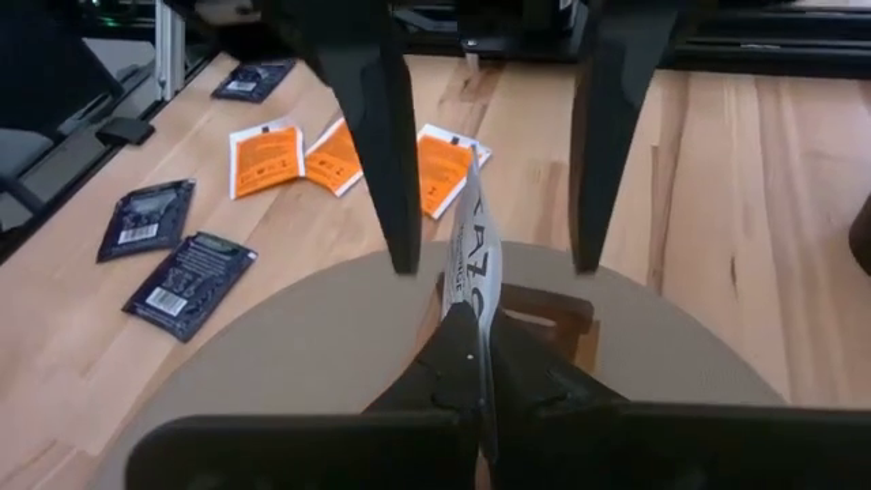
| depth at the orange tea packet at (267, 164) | 0.372 m |
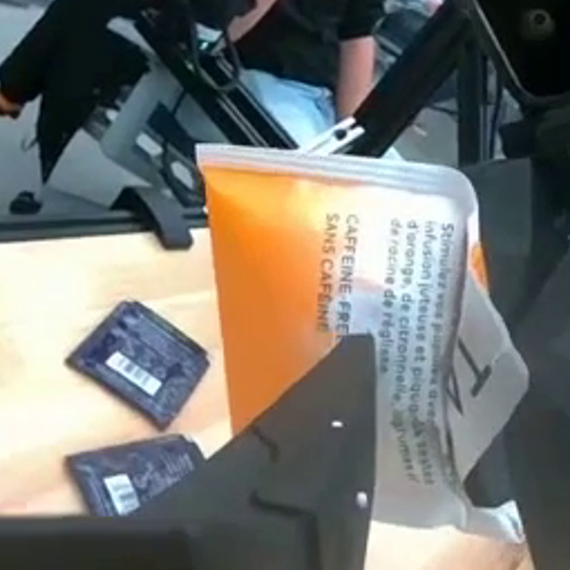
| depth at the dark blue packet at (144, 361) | 0.412 m |
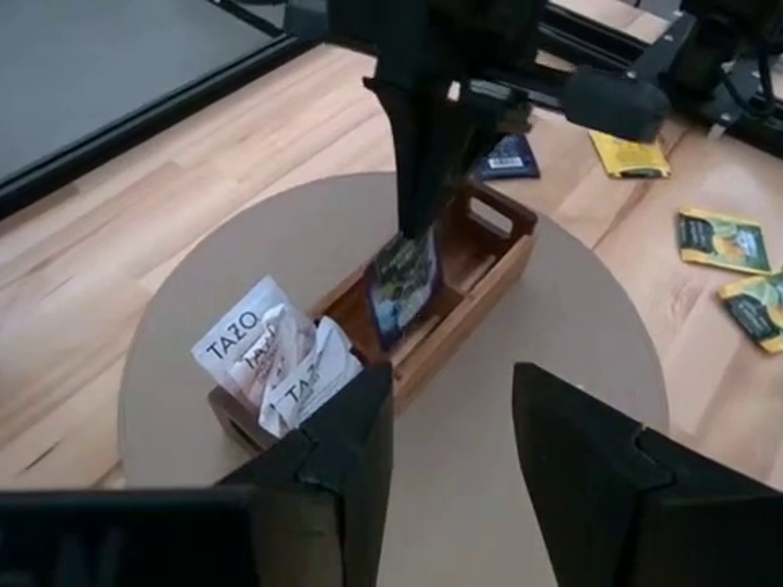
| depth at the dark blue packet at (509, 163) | 0.503 m |
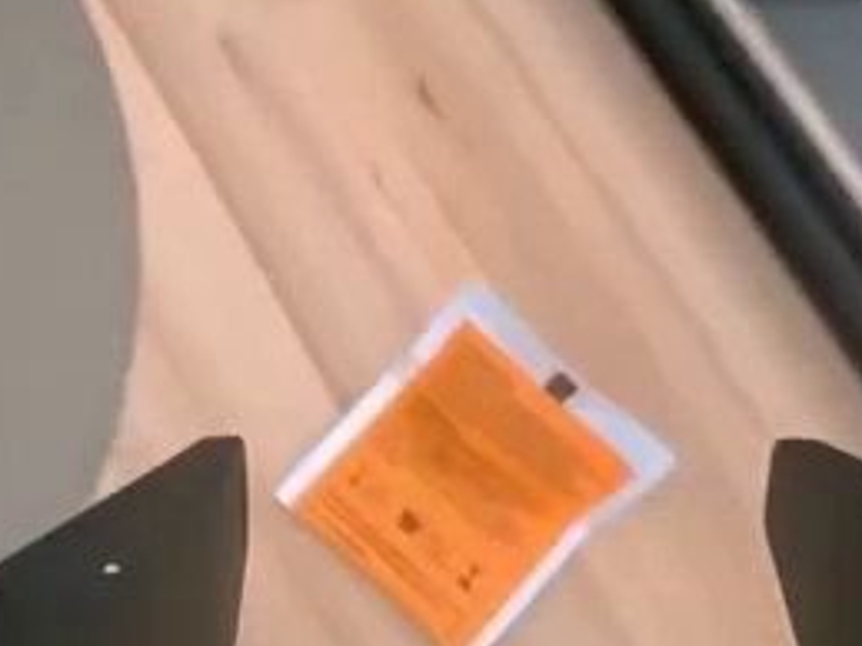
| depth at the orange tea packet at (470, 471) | 0.278 m |
